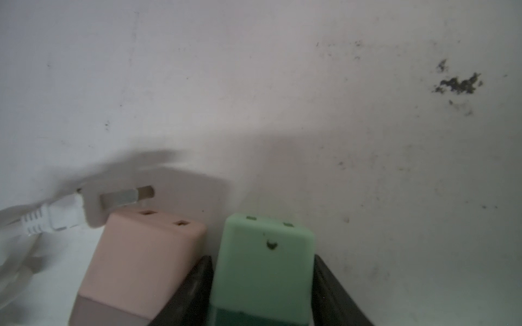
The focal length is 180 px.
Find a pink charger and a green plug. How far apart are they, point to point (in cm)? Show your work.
Pink charger: at (149, 249), depth: about 7.6 cm
Green plug: at (261, 284), depth: about 7.3 cm
Offset across the image: about 4.8 cm
Depth offset = 7.6 - 7.3 = 0.3 cm
Straight-line distance = sqrt(offset across the image^2 + depth offset^2) = sqrt(4.8^2 + 0.3^2) = 4.8 cm
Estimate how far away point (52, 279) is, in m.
0.10
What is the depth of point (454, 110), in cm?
10.8
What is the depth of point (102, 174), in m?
0.10
